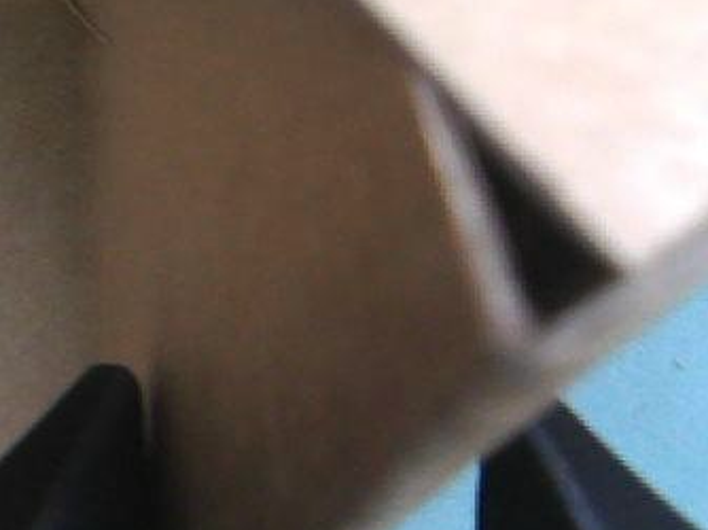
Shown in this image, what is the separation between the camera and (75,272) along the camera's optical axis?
23.5 cm

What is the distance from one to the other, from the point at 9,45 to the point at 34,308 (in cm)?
6.8

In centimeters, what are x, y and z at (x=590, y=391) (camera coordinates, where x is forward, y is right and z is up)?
(24.7, 5.4, -2.8)

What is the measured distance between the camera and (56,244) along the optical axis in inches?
9.31

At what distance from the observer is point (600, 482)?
96 mm

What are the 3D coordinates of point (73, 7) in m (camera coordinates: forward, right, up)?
(0.255, -0.070, 0.064)

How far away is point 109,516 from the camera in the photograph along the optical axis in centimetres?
10.3

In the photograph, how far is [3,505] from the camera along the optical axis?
88 mm

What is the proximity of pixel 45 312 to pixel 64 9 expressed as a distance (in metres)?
0.078

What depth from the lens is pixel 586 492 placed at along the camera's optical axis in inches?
3.72

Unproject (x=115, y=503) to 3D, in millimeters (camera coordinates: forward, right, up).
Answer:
(105, -24, -23)

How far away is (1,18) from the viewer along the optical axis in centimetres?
25.2

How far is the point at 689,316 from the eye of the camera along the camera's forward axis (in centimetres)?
25.6

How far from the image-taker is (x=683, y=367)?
0.251m
